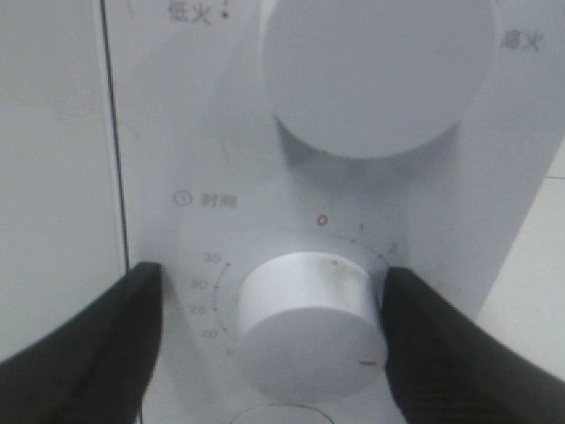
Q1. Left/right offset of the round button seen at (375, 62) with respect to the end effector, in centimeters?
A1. Close to 1.5 cm right.

